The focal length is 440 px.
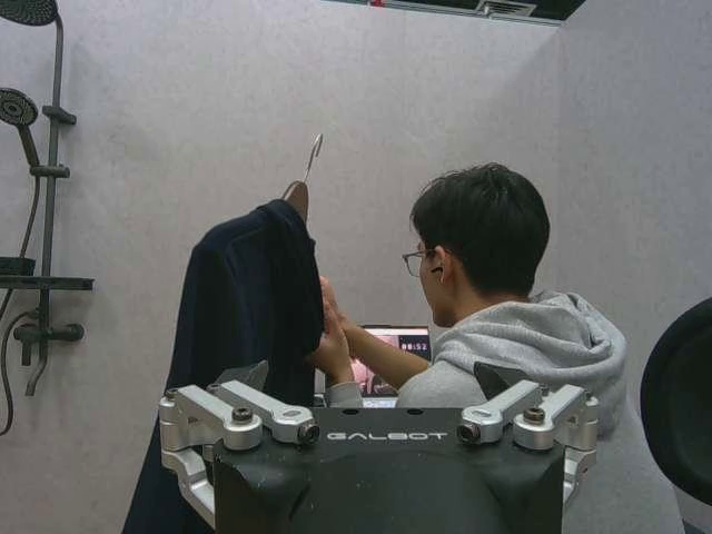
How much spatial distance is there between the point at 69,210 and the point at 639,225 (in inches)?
73.20

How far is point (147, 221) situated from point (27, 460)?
34.80 inches

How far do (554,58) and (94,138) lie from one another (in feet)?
5.86

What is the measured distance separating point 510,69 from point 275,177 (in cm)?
103.1

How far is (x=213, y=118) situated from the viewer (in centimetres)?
155.6

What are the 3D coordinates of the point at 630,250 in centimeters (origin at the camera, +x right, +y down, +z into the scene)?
(87.4, -5.7, 135.3)

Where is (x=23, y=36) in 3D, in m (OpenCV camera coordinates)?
(-1.125, -0.800, 1.477)

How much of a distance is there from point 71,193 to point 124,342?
1.787 ft

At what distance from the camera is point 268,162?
157.7 cm

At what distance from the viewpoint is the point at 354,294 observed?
160.3 cm

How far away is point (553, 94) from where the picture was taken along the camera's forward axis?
174.3 cm

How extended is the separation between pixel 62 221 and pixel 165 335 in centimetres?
52.2

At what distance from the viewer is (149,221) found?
1.51m

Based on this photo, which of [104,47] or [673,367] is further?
[104,47]

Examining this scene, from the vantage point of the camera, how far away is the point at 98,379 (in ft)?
4.82

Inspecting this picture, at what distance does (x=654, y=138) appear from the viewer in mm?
1275

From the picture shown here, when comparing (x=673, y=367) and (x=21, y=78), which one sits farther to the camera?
(x=21, y=78)

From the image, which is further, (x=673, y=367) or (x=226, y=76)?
(x=226, y=76)

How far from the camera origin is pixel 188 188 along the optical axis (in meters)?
1.53

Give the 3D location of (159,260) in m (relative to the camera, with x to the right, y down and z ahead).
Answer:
(-0.672, -0.029, 1.512)

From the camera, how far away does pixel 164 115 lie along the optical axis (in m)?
1.53
